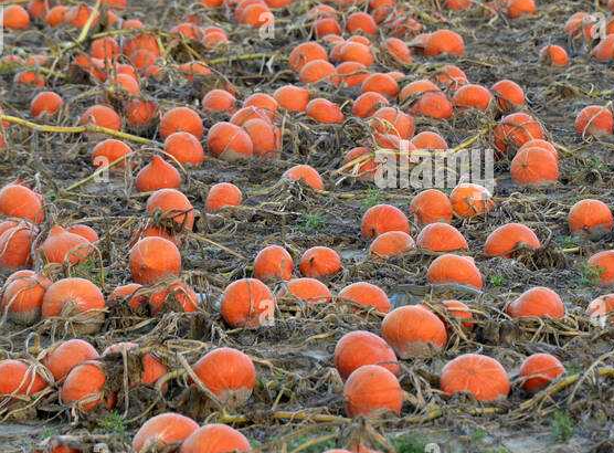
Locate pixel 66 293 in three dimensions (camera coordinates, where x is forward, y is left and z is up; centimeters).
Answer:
(481, 70, -20)

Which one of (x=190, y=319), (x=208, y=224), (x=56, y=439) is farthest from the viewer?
(x=208, y=224)

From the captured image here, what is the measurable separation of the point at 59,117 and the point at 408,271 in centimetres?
248

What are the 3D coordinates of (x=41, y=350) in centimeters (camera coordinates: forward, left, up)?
(441, 71, -33)

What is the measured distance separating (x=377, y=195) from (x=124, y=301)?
1573 mm

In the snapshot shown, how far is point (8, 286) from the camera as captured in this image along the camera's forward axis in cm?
492

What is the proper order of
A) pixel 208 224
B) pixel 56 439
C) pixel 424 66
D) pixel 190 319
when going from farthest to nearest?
pixel 424 66 → pixel 208 224 → pixel 190 319 → pixel 56 439

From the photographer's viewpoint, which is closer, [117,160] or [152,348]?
[152,348]

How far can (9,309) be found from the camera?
4862mm

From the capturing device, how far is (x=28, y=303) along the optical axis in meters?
4.89

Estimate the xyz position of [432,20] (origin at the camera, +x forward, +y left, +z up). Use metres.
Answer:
(8.60, -0.67, 1.10)

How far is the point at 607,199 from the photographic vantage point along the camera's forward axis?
5.89 meters

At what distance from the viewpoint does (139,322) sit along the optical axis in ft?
15.4

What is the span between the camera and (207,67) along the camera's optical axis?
25.5 feet

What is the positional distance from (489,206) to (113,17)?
349cm

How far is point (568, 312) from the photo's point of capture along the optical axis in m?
4.77

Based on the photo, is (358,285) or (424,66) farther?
(424,66)

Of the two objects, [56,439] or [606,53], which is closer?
[56,439]

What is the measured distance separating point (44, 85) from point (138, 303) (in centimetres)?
323

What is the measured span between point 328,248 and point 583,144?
5.29ft

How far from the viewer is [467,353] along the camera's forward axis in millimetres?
4491

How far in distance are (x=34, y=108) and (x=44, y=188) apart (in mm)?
1040
